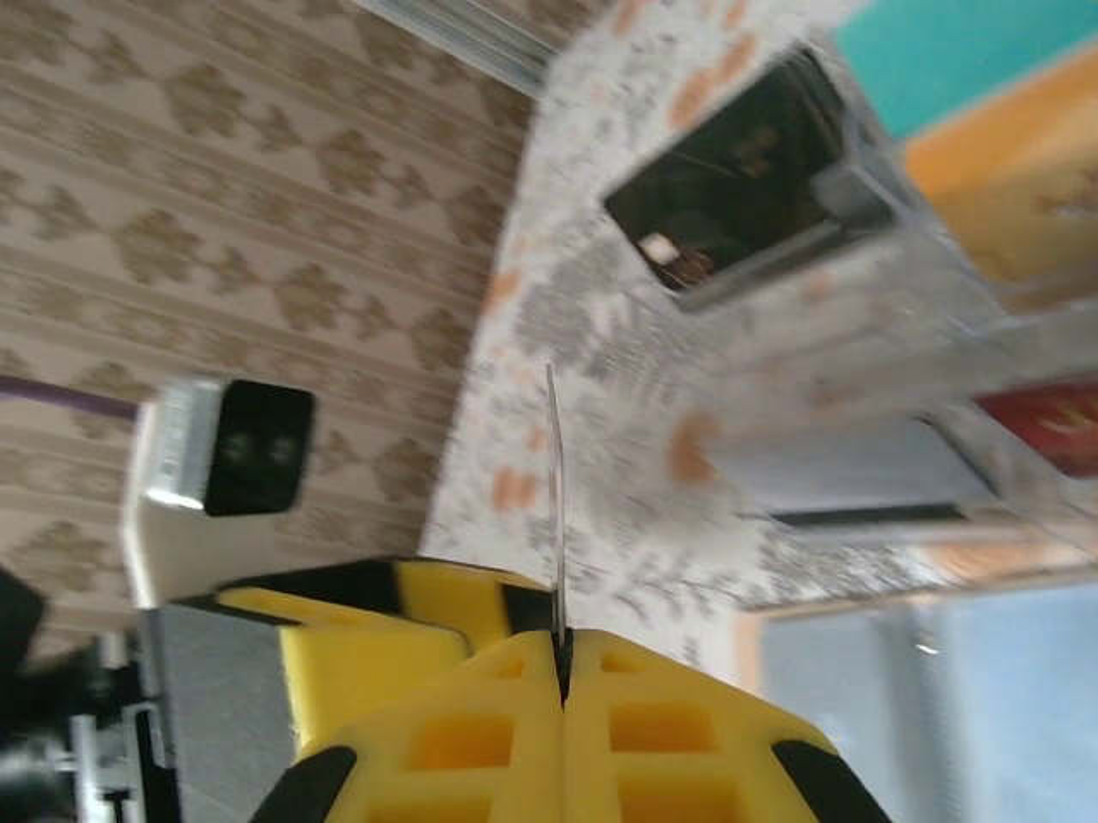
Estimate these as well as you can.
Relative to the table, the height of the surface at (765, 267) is 7 cm.
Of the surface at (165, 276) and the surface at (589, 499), the surface at (589, 499) is lower.
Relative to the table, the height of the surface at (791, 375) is 0 cm.
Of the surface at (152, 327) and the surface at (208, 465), the surface at (208, 465) is lower.
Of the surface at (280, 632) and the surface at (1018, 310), the surface at (1018, 310) is lower.
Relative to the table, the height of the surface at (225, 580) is 20 cm.
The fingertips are 17 cm off the table.
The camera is 22 cm above the table.
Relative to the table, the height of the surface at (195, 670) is 21 cm.
